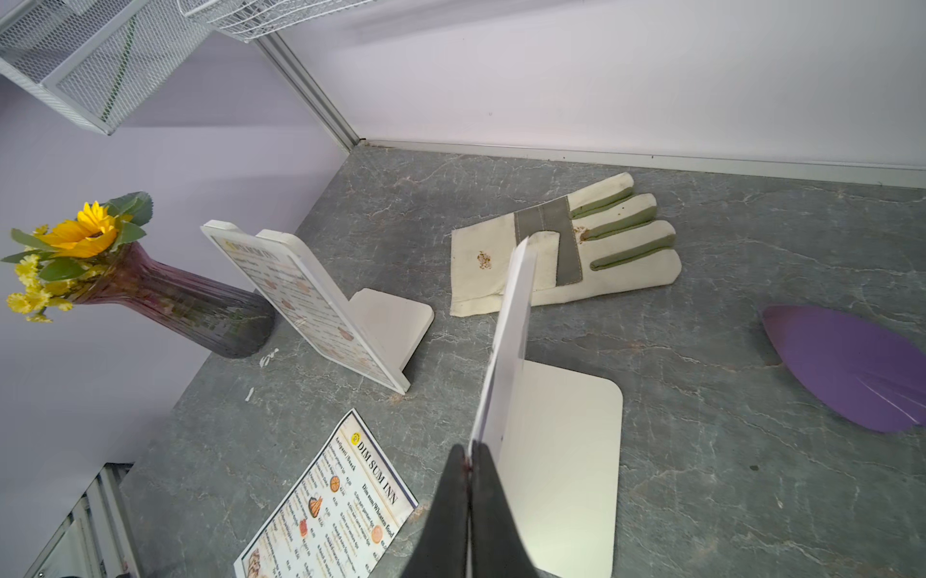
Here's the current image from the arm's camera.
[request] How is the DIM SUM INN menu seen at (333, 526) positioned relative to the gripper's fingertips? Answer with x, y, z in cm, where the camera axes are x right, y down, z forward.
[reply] [-14.3, 19.6, 25.3]
